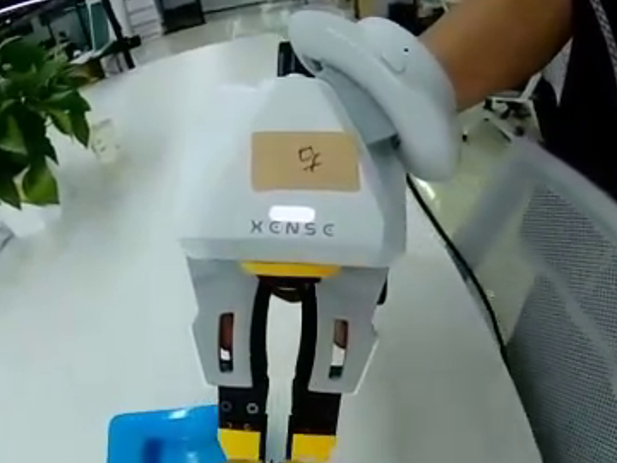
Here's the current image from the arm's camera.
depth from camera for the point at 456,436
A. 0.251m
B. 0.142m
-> A
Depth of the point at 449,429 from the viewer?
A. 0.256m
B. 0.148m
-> A
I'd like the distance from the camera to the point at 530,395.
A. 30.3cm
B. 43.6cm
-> A
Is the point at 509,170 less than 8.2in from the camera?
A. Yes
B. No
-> B
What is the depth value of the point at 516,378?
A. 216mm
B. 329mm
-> B
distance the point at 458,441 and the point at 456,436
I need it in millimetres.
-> 5mm
